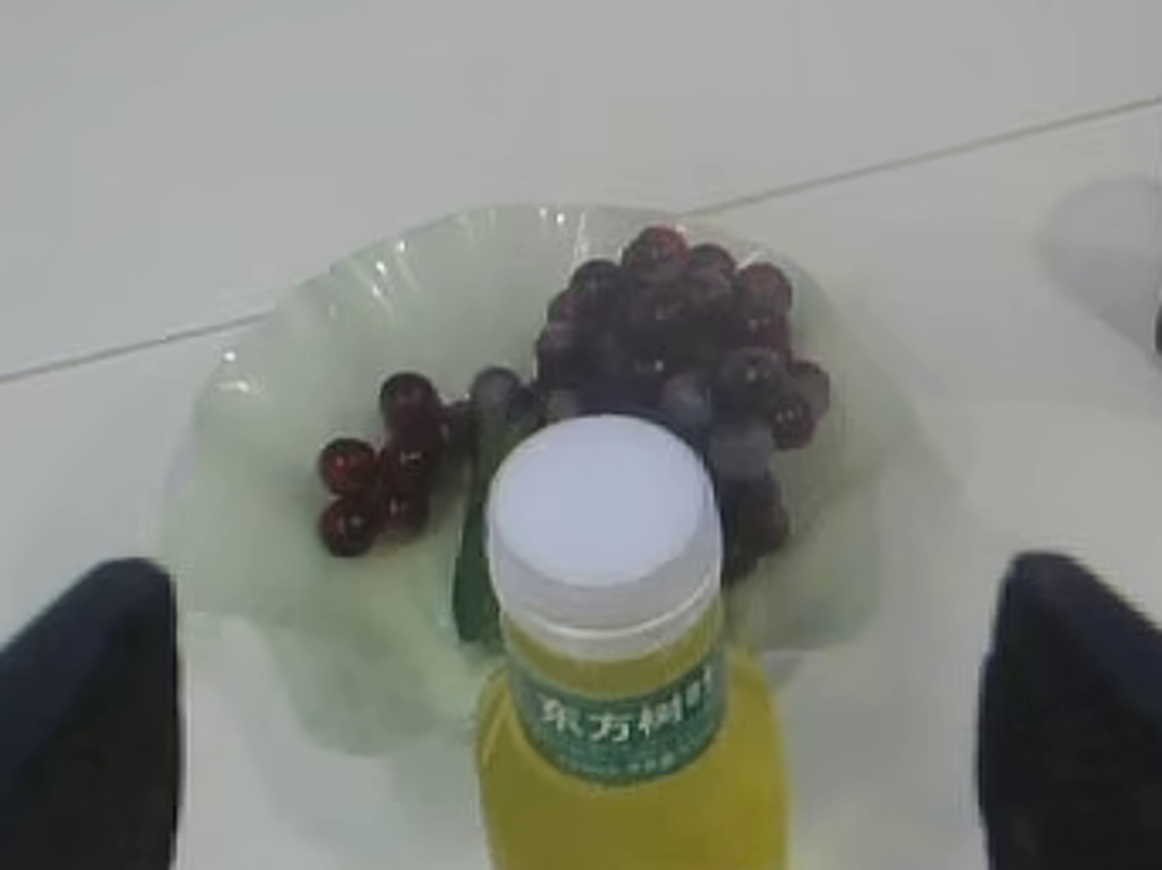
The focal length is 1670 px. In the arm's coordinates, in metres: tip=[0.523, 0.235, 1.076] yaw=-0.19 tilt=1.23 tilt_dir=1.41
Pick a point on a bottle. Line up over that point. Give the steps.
Bottle: at (633, 834)
Spot straight below the gripper: below the picture
Gap right in the picture: about 0.000 m
Gap up in the picture: about 0.093 m
Picture right, in the arm's axes = (cos(yaw), sin(yaw)) = (cos(-0.19), sin(-0.19)) = (0.982, -0.189)
Picture up, in the arm's axes = (-sin(yaw), cos(yaw)) = (0.189, 0.982)
Move = gap right * picture right + gap up * picture up = 0.000 * (0.982, -0.189) + 0.093 * (0.189, 0.982) = (0.018, 0.091) m
New position = tip + move = (0.523, 0.235) + (0.018, 0.091) = (0.541, 0.326) m
Length of the move = sqrt(0.018^2 + 0.091^2) = 0.093 m
Lined up before the move (within 0.02 m)? 0.093 >= 0.02, so no
